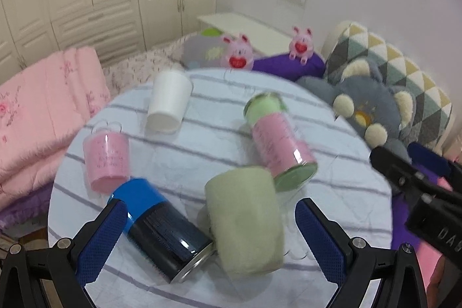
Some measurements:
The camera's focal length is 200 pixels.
### With the gripper camera view in mind, would the white cup at [168, 101] be narrower than 4 inches?
1) No 2) Yes
2

### Toward which side of the frame must the pale green cup at [244, 221] be moved to get to the white cup at [168, 101]? Choose left or right.
1) left 2) right
1

### The white cup at [168, 101] stays put while the pale green cup at [244, 221] is moved to it. Is that move closer to the camera or farther from the camera?
1) farther 2) closer
1

